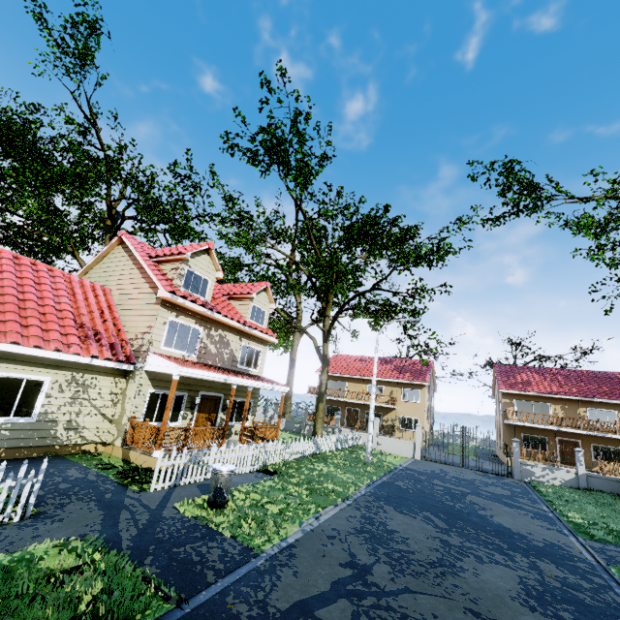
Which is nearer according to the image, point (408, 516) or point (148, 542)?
point (148, 542)

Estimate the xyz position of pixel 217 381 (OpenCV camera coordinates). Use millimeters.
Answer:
(-4227, 3253, 14164)

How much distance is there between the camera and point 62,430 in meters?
10.4

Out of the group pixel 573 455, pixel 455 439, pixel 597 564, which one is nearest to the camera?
pixel 597 564

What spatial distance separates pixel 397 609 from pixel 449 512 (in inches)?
279

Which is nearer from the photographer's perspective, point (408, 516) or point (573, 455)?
point (408, 516)

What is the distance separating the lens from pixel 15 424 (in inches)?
368

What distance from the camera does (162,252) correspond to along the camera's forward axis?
14617 mm

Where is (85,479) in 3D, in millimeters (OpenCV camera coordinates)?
(-6251, 4712, 8641)

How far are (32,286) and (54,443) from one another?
18.0 feet

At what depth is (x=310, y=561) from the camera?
20.9 feet

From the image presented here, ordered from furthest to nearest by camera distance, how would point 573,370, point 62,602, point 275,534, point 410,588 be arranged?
point 573,370, point 275,534, point 410,588, point 62,602

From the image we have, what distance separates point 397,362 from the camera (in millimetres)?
39500

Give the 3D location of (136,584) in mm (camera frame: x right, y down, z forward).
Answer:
(-2726, 4305, 4859)

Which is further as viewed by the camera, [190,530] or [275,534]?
[275,534]

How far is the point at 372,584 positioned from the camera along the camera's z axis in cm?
584

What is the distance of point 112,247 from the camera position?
1566cm

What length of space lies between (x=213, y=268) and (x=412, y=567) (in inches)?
532

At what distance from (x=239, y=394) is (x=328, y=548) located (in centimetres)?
1100

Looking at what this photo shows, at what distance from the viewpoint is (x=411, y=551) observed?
7465 millimetres

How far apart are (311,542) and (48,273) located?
13.4 metres

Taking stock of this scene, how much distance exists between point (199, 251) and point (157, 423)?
7.72 meters

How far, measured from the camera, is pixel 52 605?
415 cm
